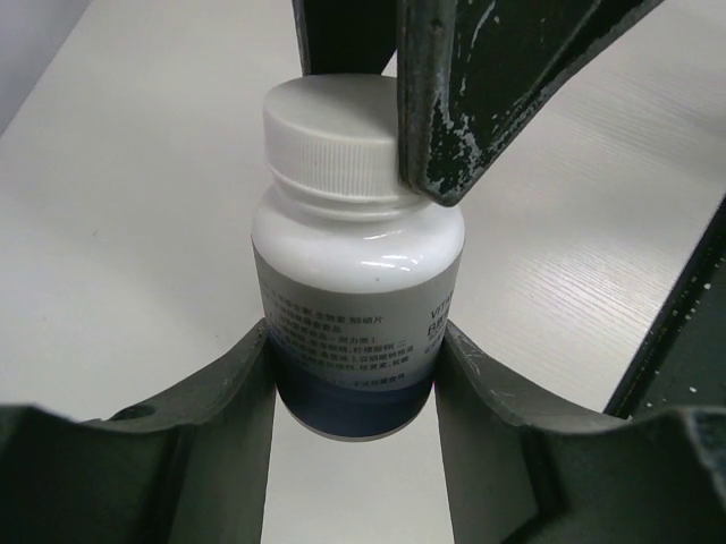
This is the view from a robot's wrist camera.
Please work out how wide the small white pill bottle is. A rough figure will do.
about 5 cm
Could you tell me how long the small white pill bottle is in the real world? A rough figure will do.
about 10 cm
